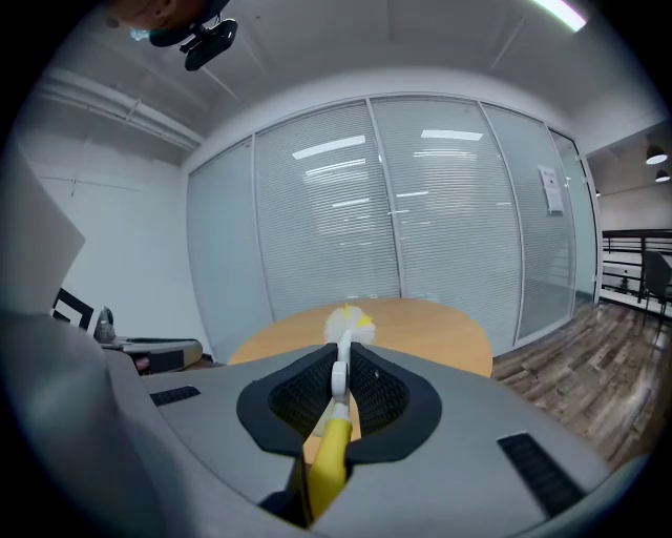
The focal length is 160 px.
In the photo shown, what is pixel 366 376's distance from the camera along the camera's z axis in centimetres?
7.7

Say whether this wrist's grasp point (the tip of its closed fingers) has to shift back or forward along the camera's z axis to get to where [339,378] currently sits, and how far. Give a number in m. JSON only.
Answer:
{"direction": "back", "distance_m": 0.023}

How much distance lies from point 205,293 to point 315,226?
1.407 m

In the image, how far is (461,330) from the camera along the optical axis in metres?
0.448

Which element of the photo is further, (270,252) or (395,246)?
(270,252)

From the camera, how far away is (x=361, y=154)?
101.2 centimetres

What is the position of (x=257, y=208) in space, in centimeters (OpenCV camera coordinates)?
(-70.1, -45.6, 117.0)

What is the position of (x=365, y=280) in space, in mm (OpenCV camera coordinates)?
(154, 108, 1078)

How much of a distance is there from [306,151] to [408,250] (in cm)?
107.2

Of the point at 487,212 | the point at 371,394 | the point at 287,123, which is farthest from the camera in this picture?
the point at 287,123

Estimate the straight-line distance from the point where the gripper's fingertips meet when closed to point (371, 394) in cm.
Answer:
4.5

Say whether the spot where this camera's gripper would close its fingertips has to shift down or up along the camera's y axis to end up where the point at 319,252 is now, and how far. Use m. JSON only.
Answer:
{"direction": "up", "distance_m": 0.135}

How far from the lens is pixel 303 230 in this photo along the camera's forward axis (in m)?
1.122

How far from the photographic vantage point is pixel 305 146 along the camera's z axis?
1070mm

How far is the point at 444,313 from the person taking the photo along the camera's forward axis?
0.604 m

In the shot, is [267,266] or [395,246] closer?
[395,246]

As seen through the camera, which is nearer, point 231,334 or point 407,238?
point 407,238

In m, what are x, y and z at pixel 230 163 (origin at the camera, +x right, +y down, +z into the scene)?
(-1.090, -0.973, 1.191)

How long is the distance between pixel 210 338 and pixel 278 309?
1127 millimetres

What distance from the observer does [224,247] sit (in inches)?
49.53

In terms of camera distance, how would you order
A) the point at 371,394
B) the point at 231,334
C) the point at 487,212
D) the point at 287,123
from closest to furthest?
the point at 371,394 → the point at 487,212 → the point at 287,123 → the point at 231,334

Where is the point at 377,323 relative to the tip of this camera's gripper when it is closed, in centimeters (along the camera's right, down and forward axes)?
(15.3, 19.9, 54.4)

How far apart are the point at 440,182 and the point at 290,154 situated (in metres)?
1.152

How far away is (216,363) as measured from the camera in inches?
55.41

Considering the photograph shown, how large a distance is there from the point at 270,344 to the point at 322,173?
3.643 ft

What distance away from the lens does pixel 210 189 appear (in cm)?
124.9

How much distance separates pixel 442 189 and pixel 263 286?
5.044ft
